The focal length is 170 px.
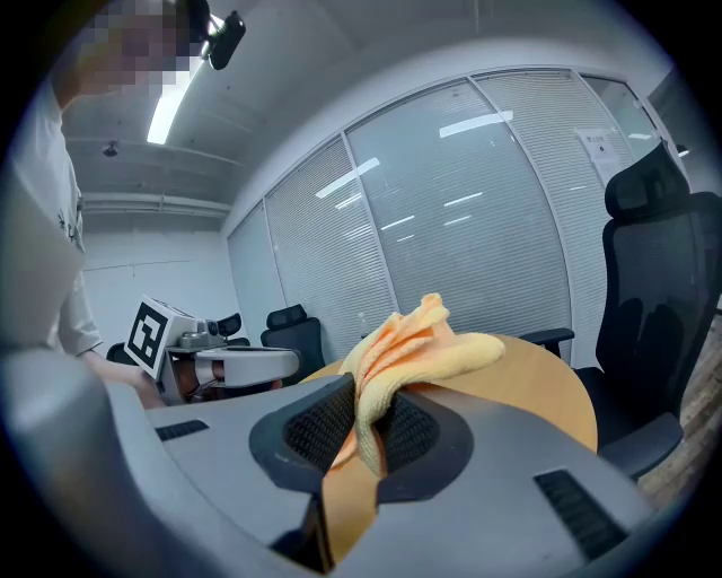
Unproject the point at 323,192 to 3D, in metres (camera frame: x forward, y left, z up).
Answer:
(1.301, 0.334, 0.797)

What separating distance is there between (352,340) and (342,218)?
952mm

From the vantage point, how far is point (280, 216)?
1556mm

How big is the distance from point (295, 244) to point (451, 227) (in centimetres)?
129.0

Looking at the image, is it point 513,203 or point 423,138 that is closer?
point 513,203

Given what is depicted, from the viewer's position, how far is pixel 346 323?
1.323 m

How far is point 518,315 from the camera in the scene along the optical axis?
805mm

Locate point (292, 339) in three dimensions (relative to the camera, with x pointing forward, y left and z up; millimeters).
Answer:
(1333, 586, -428)

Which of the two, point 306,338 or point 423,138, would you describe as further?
point 306,338

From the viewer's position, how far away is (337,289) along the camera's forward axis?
4.360ft

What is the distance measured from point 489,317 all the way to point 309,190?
5.528 feet

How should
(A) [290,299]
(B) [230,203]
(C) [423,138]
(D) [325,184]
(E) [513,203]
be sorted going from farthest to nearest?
(B) [230,203], (A) [290,299], (D) [325,184], (C) [423,138], (E) [513,203]

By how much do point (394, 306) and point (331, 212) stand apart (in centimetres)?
87.3

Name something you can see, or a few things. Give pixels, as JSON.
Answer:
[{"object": "bunched yellow cloth", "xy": [424, 344]}]

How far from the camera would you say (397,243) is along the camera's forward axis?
1.091 metres

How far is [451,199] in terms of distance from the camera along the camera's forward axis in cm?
91.2

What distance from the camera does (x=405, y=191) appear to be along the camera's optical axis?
3.365ft

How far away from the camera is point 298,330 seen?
4.483 ft
